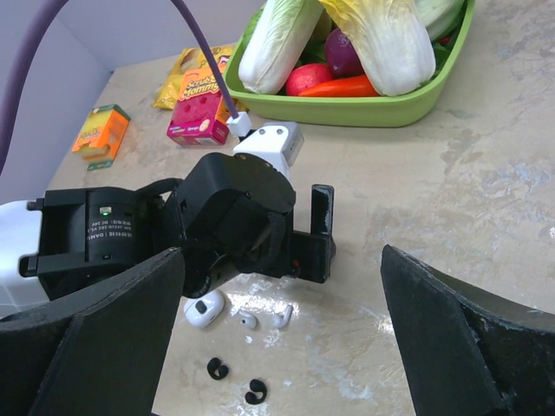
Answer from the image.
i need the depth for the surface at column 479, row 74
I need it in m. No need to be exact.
~0.48 meters
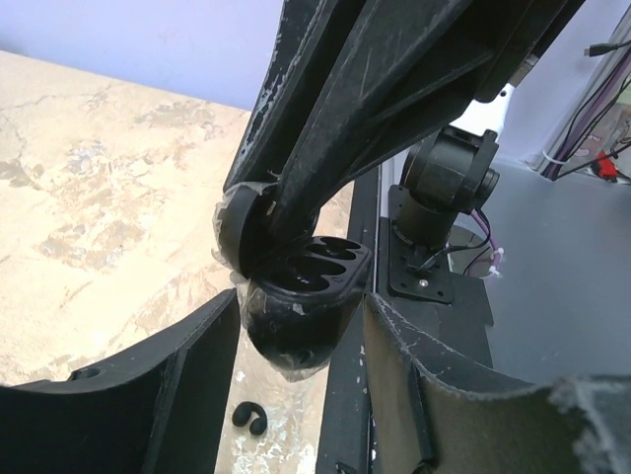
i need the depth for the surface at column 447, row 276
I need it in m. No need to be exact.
~0.43 meters
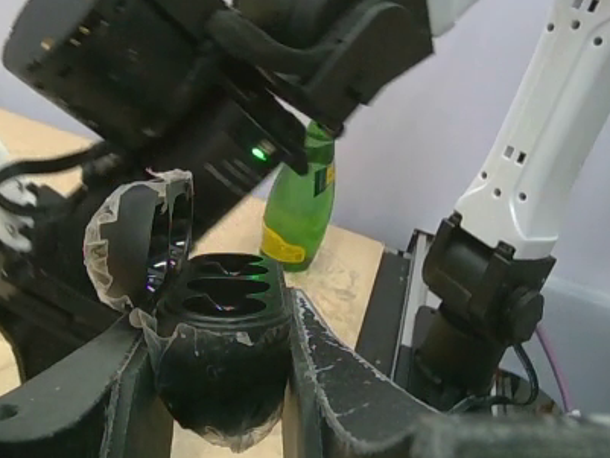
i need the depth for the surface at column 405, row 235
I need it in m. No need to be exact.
~0.80 meters
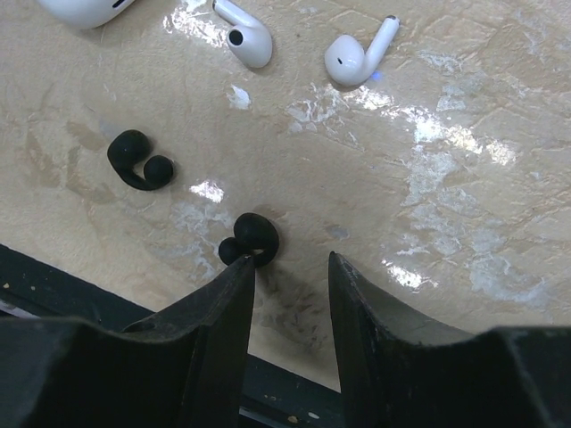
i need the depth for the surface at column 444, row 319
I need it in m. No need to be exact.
~0.15 meters
